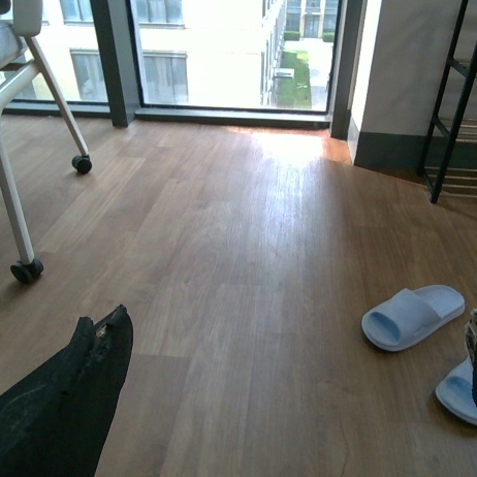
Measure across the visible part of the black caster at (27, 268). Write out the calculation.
True span ≈ 6.0 cm
Opposite edges: (15, 278), (38, 259)
Apparent span = √((38 − 15)² + (278 − 259)²) = 30 px
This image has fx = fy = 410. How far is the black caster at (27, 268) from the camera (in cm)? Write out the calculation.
Depth = focal length × true span ÷ apparent span = 410 × 6.0 ÷ 30 = 82.0 cm
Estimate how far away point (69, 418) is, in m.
0.073
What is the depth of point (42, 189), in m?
1.205
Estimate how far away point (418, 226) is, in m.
1.074
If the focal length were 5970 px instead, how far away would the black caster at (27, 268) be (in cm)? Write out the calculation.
Depth = focal length × true span ÷ apparent span = 5970 × 6.0 ÷ 30 = 1194.0 cm
